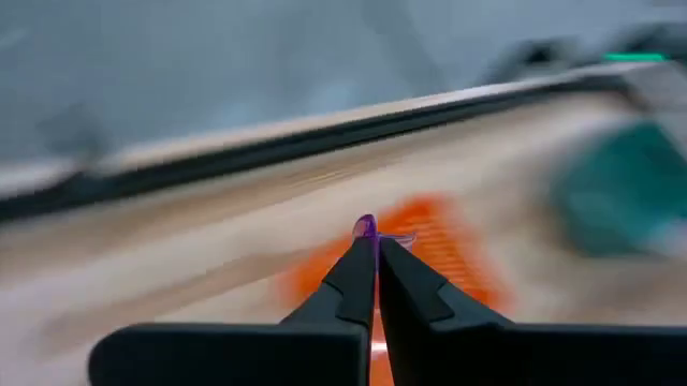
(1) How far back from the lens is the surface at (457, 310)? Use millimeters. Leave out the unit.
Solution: 62
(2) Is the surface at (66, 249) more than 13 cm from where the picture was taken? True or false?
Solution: true
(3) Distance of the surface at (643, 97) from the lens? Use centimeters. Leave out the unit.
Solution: 57.2
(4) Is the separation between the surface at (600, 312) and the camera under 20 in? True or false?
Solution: true
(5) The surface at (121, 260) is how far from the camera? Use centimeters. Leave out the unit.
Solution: 25.0
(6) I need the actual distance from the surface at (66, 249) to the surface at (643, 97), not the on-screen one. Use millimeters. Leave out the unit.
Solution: 793
